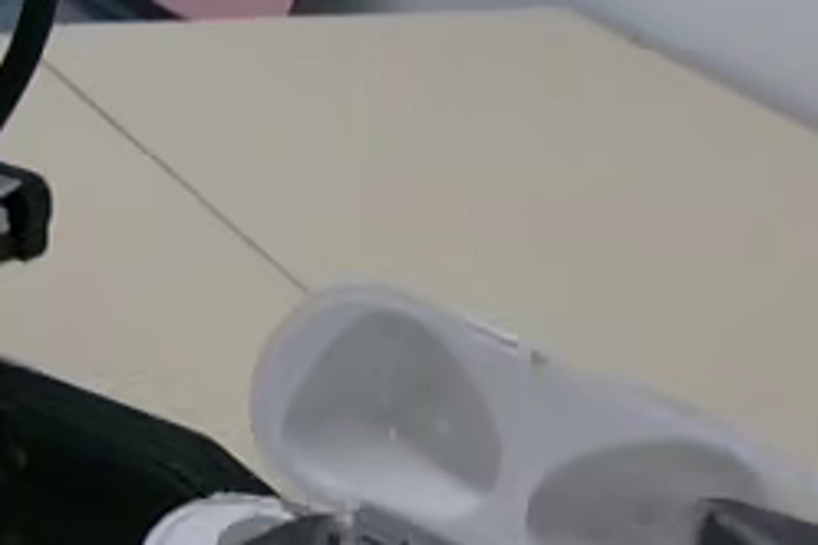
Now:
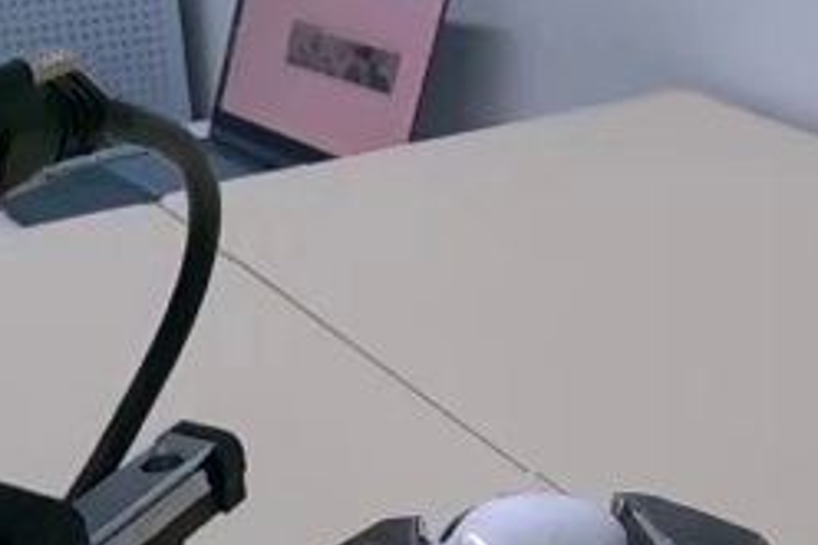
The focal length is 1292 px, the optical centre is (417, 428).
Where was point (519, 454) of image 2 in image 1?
hidden
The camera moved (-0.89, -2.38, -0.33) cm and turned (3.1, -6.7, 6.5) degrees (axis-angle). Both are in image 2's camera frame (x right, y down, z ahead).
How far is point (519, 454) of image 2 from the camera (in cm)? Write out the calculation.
In image 1: hidden, so can't triangulate
Depth by eye ≈ 45.3 cm
